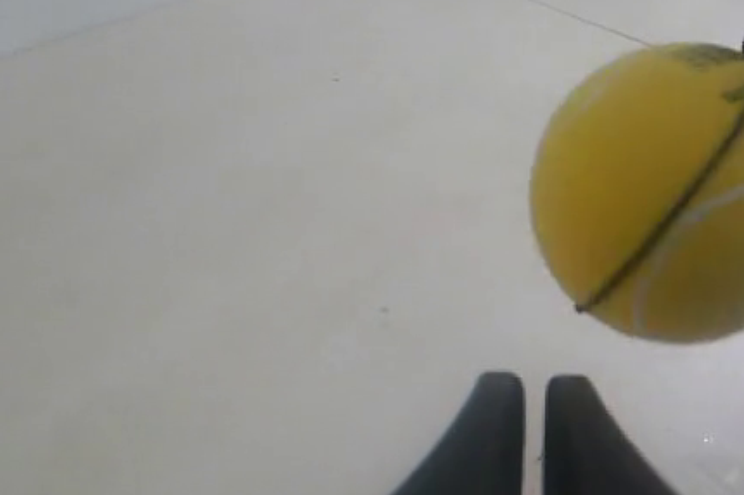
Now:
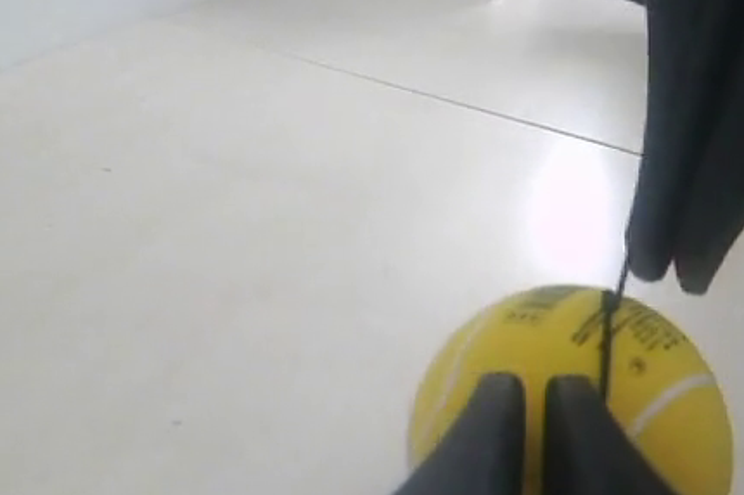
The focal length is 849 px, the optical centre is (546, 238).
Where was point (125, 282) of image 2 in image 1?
[345, 185]
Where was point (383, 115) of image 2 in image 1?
[578, 51]
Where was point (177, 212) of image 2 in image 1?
[390, 126]
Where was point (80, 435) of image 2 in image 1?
[305, 312]
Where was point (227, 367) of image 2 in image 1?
[427, 272]
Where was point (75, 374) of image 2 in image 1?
[302, 259]
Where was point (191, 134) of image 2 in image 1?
[404, 54]
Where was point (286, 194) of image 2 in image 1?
[485, 120]
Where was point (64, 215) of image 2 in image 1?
[297, 118]
